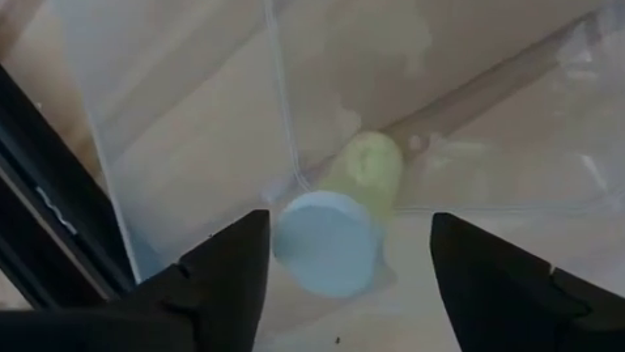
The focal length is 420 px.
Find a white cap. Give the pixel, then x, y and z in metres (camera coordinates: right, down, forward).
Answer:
(323,244), at (0.003, 0.017, 0.106)

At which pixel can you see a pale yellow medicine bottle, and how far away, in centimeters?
[365,172], 13.1 centimeters

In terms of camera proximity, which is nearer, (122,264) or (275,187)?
(275,187)

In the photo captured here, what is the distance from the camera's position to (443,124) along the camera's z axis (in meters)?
0.15

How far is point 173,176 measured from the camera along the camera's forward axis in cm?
19.4

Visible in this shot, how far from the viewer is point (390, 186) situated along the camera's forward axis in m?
0.14

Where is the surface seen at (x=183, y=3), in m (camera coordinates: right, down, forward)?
(-0.050, -0.067, 0.162)

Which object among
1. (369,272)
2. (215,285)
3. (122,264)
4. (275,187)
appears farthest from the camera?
(122,264)

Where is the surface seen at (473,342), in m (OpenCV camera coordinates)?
(0.033, 0.034, 0.086)

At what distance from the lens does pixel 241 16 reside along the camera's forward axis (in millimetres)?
156

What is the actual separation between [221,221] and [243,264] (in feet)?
0.39

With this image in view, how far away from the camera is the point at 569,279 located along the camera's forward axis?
0.07 m

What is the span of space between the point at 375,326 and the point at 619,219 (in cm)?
10.5

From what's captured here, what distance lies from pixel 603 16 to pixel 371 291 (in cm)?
13.0

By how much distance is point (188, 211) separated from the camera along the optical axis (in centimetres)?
19.9

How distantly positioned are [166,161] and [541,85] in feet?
0.50

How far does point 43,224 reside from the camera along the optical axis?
227mm

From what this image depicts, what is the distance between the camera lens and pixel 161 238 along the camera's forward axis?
0.21 metres

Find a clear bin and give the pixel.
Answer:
[277, 54]

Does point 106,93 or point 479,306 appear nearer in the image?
point 479,306
